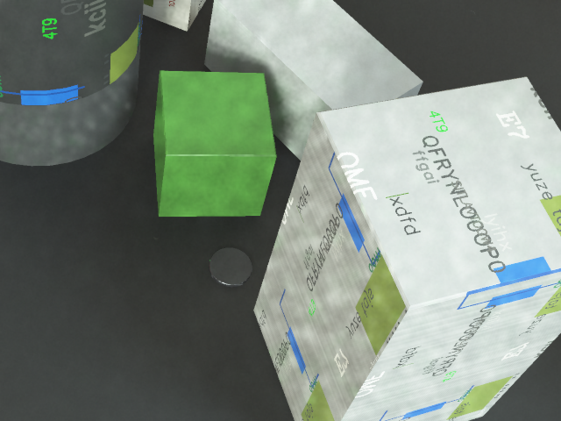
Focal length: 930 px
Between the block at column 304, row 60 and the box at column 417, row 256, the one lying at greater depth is the block.
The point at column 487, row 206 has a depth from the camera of 10.4 inches.
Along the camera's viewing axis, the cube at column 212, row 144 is 14.4 inches out.
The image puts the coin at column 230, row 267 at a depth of 15.1 inches.
